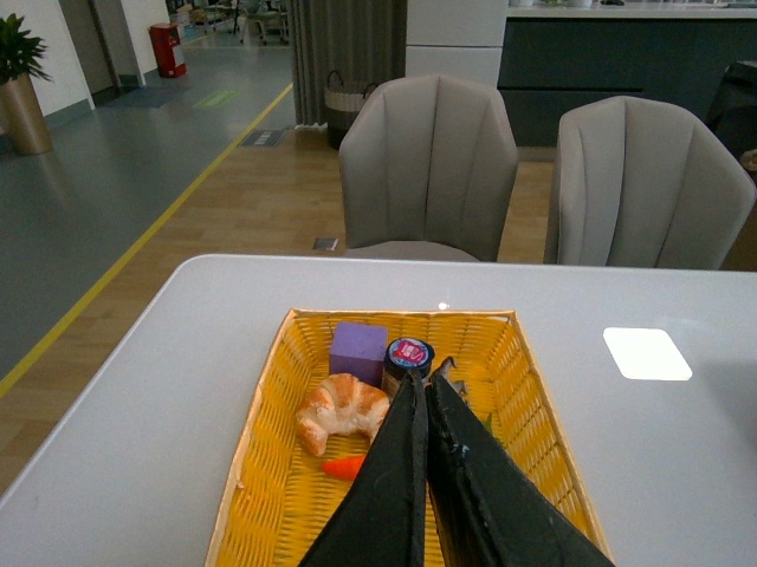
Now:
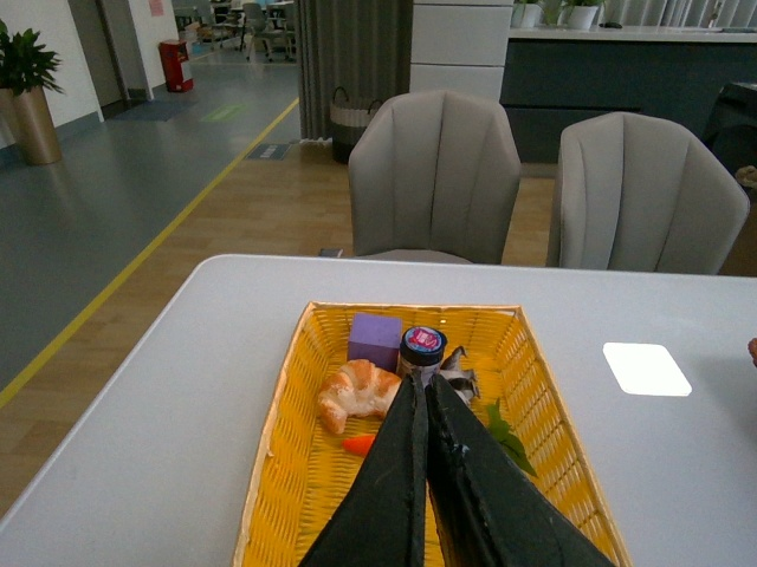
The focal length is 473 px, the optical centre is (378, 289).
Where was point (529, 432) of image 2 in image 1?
[522, 451]
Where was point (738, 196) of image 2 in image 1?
[744, 183]
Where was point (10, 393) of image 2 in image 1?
[0, 392]
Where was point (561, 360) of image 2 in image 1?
[557, 367]
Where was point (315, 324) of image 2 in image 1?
[296, 333]
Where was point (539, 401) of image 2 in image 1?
[533, 417]
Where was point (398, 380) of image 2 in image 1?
[382, 396]
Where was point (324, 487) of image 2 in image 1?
[302, 516]
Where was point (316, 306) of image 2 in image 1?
[297, 314]
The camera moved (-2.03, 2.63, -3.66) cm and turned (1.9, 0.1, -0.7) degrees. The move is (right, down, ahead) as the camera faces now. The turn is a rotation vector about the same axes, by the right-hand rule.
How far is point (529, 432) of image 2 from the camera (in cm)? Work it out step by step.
Same point in image 1: (522, 451)
Lens distortion: small
Without the rotation = (522, 451) rotated by (-1.9, -0.1, 0.7) degrees = (521, 470)
Parallax in y = 470 − 432 = 38 px
Pixels from centre = 470 − 289 = 181 px
Depth = (focal length × move down − pixels from centre × move ahead) / parallax = (473 × 2.63 − 181 × (-3.66)) / 38 = (1243.99 − (-662.46)) / 38 = 1906.45 / 38 = 50.2 cm
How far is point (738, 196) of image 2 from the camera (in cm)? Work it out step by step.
Same point in image 1: (744, 183)
Lens distortion: small
Without the rotation = (744, 183) rotated by (-1.9, -0.1, 0.7) degrees = (741, 204)
Parallax in y = 204 − 196 = 8 px, too small to triangulate
Depth ≈ 95.2 cm
